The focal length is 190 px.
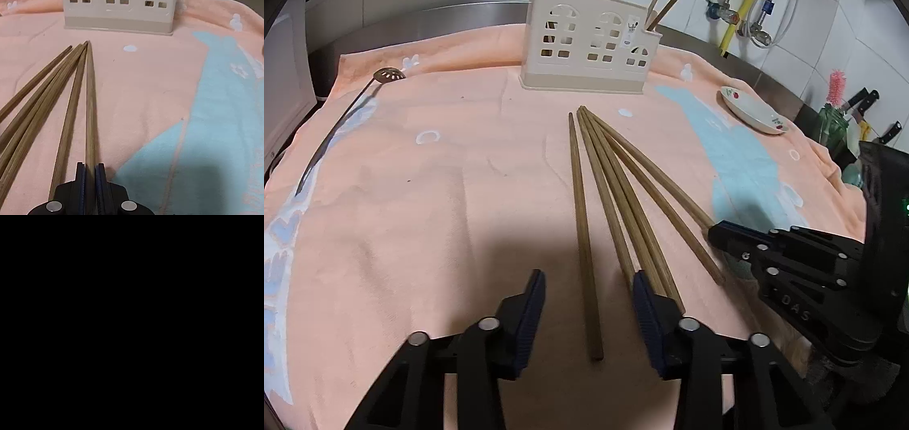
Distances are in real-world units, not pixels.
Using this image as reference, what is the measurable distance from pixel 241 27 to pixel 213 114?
333mm

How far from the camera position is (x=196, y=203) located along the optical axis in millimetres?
120

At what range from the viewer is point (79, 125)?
0.519 feet

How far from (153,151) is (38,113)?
10.4 centimetres

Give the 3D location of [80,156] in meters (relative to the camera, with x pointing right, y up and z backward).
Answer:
(-0.037, -0.036, -0.137)

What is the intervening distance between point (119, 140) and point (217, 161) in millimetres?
85

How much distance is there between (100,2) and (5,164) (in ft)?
0.882

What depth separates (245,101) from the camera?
0.696 ft

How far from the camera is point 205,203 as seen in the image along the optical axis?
12.0cm

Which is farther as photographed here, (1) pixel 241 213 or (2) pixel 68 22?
(2) pixel 68 22

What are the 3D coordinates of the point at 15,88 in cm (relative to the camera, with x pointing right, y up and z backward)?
(-12.5, 2.2, -18.4)

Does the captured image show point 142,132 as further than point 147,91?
No

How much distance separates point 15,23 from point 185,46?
13.27 inches

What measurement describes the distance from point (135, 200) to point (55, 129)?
3.41 inches

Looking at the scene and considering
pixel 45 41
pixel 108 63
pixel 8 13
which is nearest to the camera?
pixel 108 63

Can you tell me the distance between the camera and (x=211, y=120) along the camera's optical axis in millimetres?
181

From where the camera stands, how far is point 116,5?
280 mm

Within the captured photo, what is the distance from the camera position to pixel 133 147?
0.149 metres

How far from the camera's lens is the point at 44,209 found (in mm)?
67

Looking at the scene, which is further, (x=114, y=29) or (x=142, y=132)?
(x=114, y=29)

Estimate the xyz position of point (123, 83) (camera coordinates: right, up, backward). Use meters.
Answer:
(-0.009, 0.025, -0.206)

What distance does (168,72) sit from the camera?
23.2cm

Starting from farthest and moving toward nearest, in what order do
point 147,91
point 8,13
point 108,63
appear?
point 8,13 > point 108,63 > point 147,91
